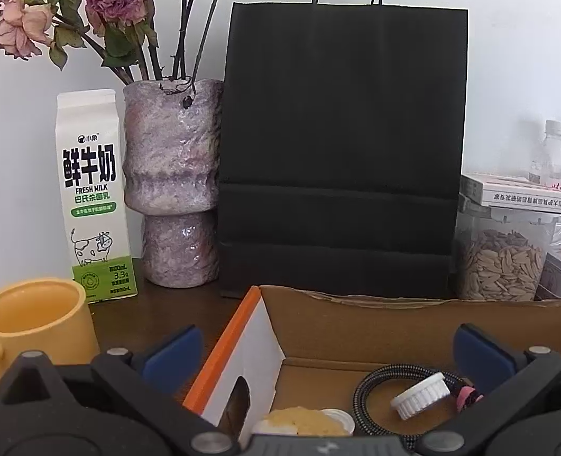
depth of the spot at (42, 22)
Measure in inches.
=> 12.1
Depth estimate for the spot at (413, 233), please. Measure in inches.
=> 15.5
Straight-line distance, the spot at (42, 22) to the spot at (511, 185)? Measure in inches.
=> 19.2
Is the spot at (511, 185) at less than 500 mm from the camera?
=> Yes
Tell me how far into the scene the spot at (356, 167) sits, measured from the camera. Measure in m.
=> 0.391
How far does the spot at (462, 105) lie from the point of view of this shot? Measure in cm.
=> 34.7
